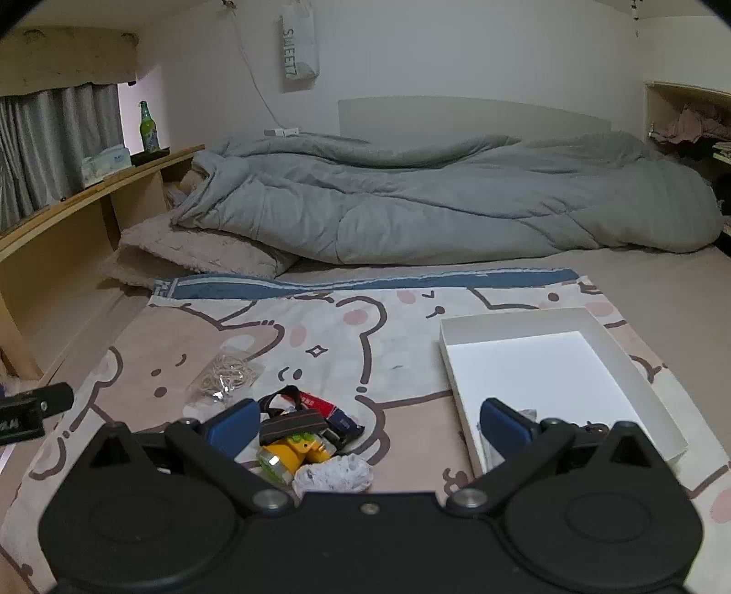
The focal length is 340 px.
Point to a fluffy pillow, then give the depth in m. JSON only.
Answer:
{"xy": [197, 256], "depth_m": 0.698}

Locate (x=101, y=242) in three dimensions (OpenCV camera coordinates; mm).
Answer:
(-957, -262, 896)

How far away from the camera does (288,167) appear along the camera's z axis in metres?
0.87

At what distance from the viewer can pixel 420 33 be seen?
93.2cm

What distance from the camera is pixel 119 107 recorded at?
90.7 cm

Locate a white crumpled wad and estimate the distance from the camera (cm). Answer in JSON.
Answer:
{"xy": [333, 472], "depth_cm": 32.5}

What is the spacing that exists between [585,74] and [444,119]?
71.4 centimetres

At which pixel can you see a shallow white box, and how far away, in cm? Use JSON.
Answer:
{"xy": [548, 369], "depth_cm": 46.8}

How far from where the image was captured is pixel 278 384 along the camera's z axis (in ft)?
1.65

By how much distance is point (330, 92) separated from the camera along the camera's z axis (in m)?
1.07

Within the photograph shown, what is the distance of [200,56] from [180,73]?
0.12 m

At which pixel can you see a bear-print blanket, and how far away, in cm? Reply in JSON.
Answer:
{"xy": [346, 329], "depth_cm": 58.5}

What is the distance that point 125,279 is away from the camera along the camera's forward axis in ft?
2.34

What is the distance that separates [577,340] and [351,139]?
1.01 meters

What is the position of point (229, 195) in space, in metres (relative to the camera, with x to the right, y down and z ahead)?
(-0.339, -0.287, 0.714)

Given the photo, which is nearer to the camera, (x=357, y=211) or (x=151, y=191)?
(x=357, y=211)

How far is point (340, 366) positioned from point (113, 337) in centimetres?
53.4

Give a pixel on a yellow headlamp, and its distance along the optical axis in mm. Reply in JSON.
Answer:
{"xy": [293, 449], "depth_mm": 341}

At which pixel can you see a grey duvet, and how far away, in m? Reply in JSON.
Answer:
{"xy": [433, 206], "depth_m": 0.821}

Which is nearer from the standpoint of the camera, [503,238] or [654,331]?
[654,331]

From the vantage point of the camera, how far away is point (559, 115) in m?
1.07

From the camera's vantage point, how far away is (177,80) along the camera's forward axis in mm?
976

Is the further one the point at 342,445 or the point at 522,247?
the point at 522,247
